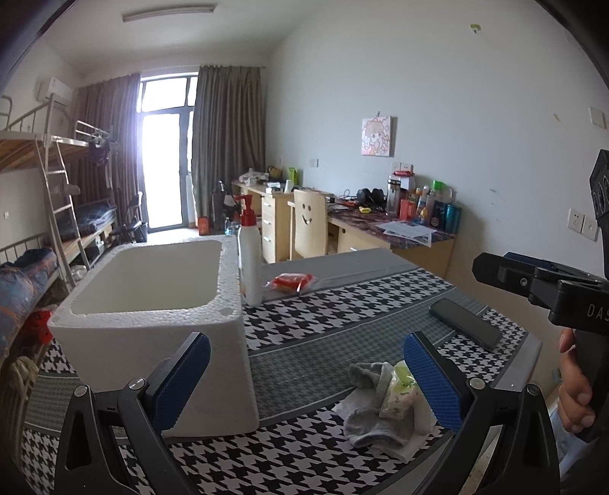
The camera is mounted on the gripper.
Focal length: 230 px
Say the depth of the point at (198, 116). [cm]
approximately 276.8 cm

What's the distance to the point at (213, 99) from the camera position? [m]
approximately 2.746 m

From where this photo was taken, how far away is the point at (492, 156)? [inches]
approximately 30.7 in

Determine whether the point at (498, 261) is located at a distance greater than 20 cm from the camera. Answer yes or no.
no

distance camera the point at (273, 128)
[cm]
approximately 302.7 cm

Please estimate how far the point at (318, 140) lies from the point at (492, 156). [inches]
approximately 67.3 in

